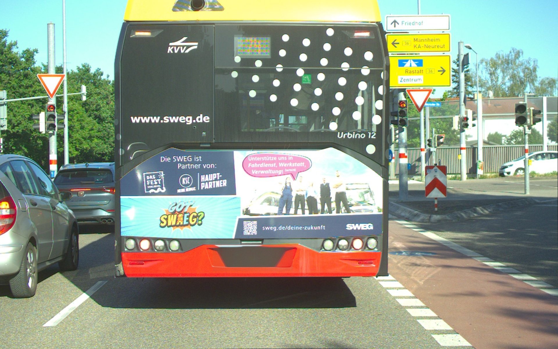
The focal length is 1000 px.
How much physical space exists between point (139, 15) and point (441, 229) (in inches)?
496

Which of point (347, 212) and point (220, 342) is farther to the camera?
point (347, 212)

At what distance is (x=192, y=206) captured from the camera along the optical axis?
356 inches

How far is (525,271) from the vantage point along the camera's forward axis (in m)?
13.4

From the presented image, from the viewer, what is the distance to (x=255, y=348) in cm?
798

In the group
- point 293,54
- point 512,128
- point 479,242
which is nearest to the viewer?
point 293,54

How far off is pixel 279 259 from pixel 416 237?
9607 mm

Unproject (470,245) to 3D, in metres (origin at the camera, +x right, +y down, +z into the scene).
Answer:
(3.34, 1.27, 17.17)

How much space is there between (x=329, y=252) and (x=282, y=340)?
1.07m

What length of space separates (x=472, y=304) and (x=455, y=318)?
2.89ft

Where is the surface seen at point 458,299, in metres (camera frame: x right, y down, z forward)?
(1.95, 1.37, 10.69)

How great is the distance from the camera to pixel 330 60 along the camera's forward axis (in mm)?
9051

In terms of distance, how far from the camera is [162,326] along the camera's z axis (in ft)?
29.5

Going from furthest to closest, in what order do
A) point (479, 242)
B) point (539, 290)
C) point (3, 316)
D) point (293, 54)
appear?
point (479, 242), point (539, 290), point (3, 316), point (293, 54)

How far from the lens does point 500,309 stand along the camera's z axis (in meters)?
10.0

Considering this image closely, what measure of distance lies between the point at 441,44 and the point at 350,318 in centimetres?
2236

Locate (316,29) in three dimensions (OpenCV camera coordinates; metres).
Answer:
(0.35, -1.27, 8.98)

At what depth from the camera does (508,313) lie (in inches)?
385

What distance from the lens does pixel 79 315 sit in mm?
9628

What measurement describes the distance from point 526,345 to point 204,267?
2900 millimetres

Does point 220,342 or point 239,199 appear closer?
point 220,342

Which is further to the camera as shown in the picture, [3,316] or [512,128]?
[512,128]

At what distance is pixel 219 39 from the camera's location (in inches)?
355
